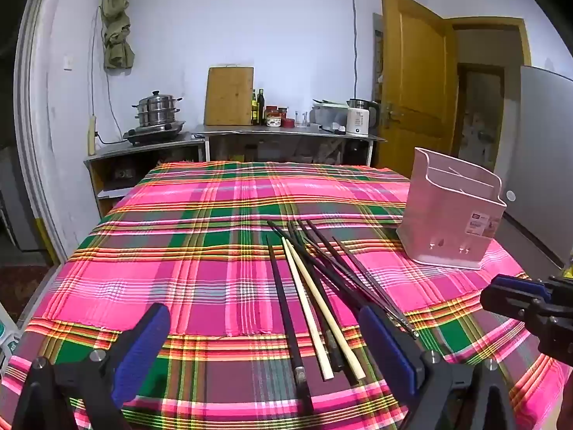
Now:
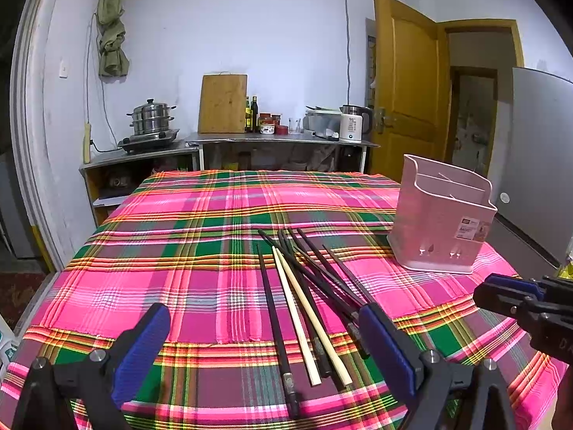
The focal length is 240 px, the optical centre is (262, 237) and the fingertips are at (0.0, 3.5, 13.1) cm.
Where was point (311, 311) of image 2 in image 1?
[323, 303]
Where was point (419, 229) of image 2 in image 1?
[429, 223]
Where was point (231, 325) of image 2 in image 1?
[241, 317]
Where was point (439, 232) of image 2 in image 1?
[449, 227]
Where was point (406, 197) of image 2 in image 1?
[417, 190]
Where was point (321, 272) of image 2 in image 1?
[332, 264]
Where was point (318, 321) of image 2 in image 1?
[330, 313]
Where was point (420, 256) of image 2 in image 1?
[430, 251]
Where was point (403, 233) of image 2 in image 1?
[412, 227]
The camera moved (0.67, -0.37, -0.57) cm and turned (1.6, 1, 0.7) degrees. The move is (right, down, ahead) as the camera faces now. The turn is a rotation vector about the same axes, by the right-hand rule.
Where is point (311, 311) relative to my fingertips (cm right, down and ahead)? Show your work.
Same point in image 1: (323, 303)
Lens distortion: small
With the camera's turn undone = (323, 303) rotated by (-1.6, -1, -0.7) degrees = (320, 309)
Parallax in x = 320 - 311 = 9 px, too small to triangulate
Estimated depth ≈ 21.2 cm
Right of the camera ≈ 4.6 cm
Down from the camera ≈ 6.9 cm
From the fingertips = (right, down, depth) - fingertips = (4.6, 6.9, 21.2) - (0.0, 3.5, 13.1) = (4.6, 3.4, 8.1) cm
Between the fingers? no
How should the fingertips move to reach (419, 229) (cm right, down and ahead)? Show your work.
Same point in image 1: (429, 223)
Lens distortion: too large to triangulate
Estimated depth ≈ 25.7 cm
Right of the camera ≈ 19.8 cm
Down from the camera ≈ -1.0 cm
From the fingertips = (right, down, depth) - fingertips = (19.8, -1.0, 25.7) - (0.0, 3.5, 13.1) = (19.8, -4.5, 12.6) cm
Between the fingers? no
